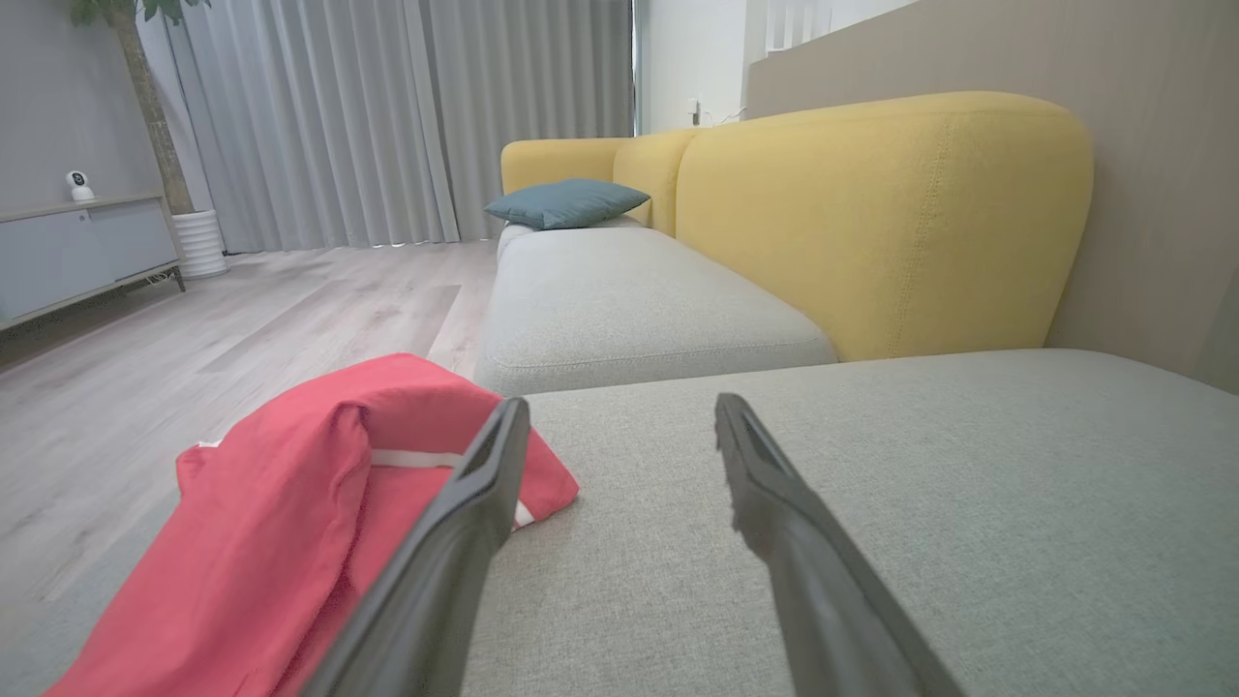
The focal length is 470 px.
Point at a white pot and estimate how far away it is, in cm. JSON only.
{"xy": [196, 226], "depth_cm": 255.6}
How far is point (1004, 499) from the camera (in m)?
0.309
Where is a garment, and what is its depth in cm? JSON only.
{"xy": [294, 516], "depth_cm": 19.4}
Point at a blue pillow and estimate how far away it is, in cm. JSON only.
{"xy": [574, 201], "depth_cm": 169.9}
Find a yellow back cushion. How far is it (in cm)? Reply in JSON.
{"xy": [892, 209], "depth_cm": 65.4}
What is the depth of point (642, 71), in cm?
317.8
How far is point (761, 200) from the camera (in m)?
1.023
